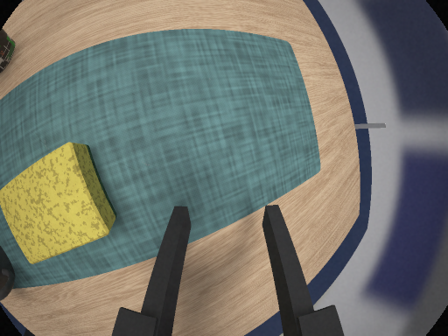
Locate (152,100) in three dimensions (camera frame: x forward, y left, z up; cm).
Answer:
(13.3, 6.6, 6.3)

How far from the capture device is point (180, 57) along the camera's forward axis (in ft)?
0.455

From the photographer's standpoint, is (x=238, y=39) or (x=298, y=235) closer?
(x=238, y=39)

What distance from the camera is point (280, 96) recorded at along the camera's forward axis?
0.652 feet

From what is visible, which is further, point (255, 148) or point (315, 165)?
point (315, 165)

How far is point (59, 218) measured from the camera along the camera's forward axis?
7.2 centimetres

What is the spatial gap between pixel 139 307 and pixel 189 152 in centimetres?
20.9

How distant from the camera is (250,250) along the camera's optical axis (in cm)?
19.8

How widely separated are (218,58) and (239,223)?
0.194m

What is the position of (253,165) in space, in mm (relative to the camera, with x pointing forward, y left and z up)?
(187, -34, 3)

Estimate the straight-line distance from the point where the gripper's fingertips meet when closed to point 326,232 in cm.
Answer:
29.4

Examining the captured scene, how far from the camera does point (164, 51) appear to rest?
0.427 feet

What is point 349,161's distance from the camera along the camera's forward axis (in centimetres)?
31.6

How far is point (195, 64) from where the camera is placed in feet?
0.481

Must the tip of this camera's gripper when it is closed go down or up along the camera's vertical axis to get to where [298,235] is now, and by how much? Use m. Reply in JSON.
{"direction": "down", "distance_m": 0.075}

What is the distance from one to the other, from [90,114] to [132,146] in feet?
0.177

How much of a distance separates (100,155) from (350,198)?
0.509 metres

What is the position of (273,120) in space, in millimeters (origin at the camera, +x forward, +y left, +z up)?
(195, -63, 61)

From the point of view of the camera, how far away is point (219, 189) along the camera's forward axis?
170 mm

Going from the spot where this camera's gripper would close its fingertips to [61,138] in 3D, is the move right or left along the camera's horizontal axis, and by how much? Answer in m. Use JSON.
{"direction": "left", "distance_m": 0.154}

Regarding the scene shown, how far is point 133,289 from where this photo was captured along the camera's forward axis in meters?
0.133

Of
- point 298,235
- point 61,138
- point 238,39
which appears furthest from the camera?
point 298,235

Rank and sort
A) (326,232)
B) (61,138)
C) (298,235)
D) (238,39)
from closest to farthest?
1. (61,138)
2. (238,39)
3. (298,235)
4. (326,232)

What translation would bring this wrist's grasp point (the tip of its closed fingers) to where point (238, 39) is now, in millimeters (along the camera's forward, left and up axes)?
(28, -16, 208)

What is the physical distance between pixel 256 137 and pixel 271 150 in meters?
0.027

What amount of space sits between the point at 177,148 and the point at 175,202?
0.171ft

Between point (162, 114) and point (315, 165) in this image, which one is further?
point (315, 165)
